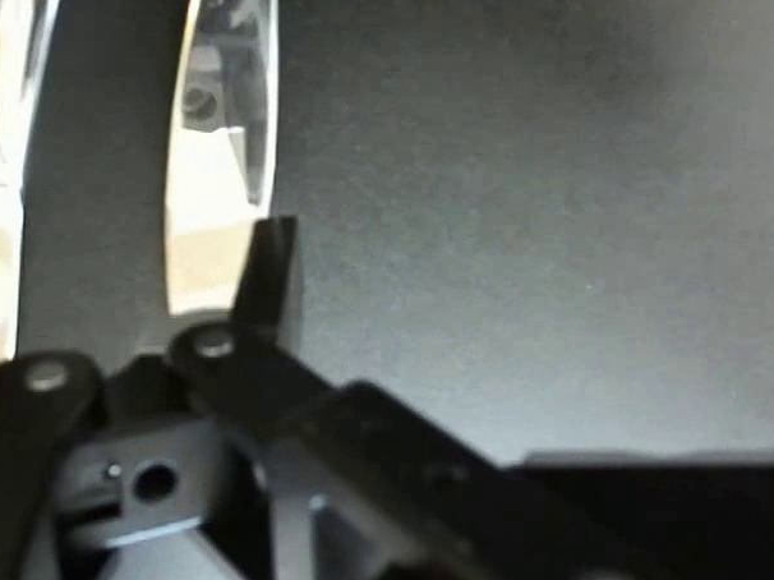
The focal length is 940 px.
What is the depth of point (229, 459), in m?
0.115
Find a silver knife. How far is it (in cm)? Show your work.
Location: (224, 110)
Edges: (187, 8), (277, 13)
Size in the image = √((277 − 187)² + (13 − 8)²) = 90 px
True size ≈ 1.5 cm
Distance = focal length × true size / size in the image = 940 × 1.5 / 90 = 15.7 cm
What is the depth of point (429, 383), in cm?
21.1
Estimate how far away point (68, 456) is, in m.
0.095
